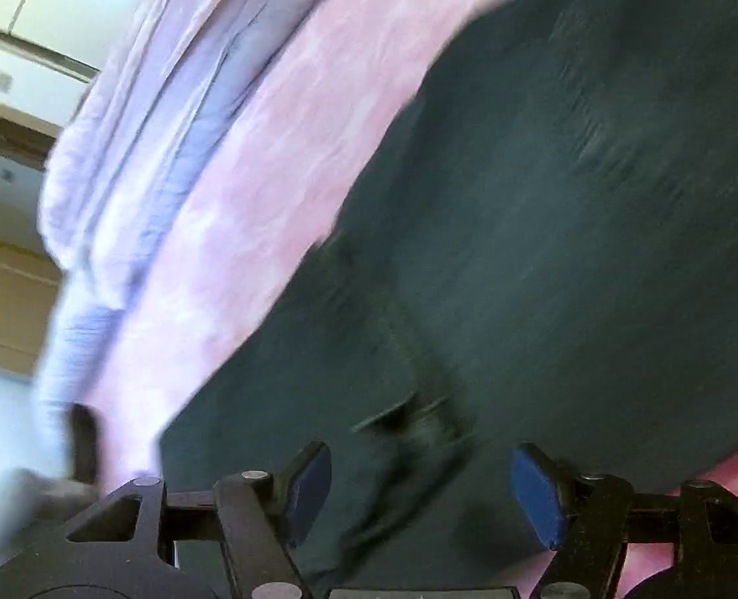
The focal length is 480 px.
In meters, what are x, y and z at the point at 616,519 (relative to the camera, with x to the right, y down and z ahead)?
(0.042, 0.038, 0.070)

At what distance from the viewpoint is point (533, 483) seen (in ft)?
0.324

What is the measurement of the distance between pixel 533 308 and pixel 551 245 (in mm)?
31

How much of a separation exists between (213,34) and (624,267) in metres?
0.679

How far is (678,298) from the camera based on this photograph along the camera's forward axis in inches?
6.42

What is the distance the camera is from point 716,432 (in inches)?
5.56

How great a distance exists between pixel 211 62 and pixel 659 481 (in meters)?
0.751

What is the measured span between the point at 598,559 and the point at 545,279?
16.6 cm

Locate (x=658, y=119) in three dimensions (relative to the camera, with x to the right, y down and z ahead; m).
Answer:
(0.130, -0.086, 0.184)

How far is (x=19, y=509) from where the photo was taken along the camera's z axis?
0.502 m

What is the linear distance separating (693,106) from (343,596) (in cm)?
22.9

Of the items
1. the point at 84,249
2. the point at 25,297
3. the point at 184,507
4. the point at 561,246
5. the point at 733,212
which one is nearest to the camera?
the point at 184,507

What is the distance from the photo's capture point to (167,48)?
0.626 metres

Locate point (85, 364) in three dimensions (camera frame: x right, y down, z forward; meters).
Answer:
(-0.679, 0.139, 1.009)

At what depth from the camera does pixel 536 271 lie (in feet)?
0.712

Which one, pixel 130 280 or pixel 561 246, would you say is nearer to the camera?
pixel 561 246

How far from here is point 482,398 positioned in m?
0.217

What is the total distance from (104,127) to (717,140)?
81.7 centimetres

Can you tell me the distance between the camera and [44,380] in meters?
1.023

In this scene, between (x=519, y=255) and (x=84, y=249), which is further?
(x=84, y=249)

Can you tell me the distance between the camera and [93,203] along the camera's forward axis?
0.748 m

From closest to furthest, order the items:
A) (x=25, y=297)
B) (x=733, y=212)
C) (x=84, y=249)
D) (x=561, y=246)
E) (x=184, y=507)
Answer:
(x=184, y=507) < (x=733, y=212) < (x=561, y=246) < (x=84, y=249) < (x=25, y=297)

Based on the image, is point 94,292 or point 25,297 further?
point 25,297
